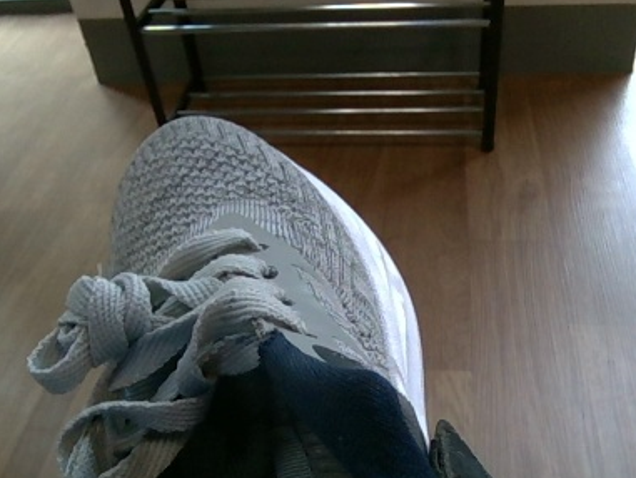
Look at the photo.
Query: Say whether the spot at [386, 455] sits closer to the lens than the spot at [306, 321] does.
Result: Yes
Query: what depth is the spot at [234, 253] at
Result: 6 in
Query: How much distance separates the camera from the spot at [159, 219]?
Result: 8 in
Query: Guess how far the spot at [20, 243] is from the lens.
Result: 38 in
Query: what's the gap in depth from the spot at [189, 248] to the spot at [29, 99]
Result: 45 in
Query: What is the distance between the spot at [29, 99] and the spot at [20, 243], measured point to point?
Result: 18 in
